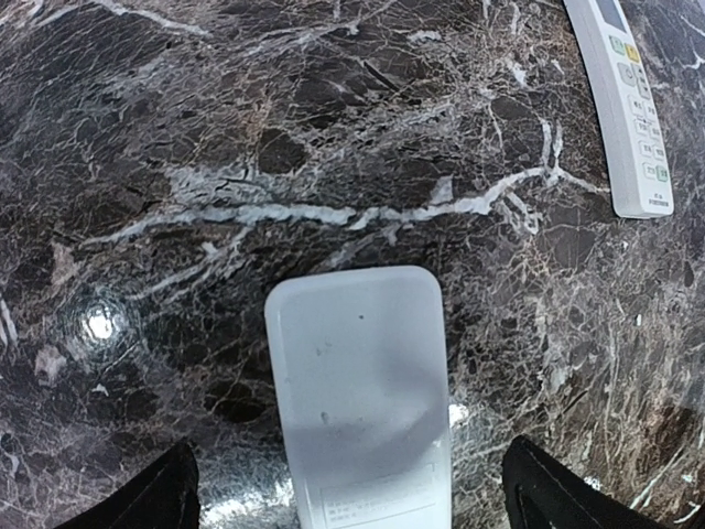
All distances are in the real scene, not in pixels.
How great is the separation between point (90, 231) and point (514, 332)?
0.526ft

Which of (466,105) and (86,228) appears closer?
(86,228)

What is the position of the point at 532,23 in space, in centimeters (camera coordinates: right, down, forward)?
(9.6, -12.3, 14.8)

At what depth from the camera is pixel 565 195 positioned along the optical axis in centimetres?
14.6

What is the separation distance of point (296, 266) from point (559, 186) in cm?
11.7

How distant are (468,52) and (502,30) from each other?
0.029m

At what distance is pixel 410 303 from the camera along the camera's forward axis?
110 mm

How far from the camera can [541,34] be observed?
0.489ft

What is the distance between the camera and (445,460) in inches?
4.38

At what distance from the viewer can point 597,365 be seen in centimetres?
14.8

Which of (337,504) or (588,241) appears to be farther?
(588,241)

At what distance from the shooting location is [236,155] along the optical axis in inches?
4.67

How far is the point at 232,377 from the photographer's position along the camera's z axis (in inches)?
4.57

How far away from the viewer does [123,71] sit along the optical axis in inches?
4.35

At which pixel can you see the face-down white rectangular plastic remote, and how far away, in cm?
[358,386], 10.6 cm

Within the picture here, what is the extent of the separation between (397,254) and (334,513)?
3.54 inches

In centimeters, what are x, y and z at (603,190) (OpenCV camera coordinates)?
(12.6, -3.7, 15.2)
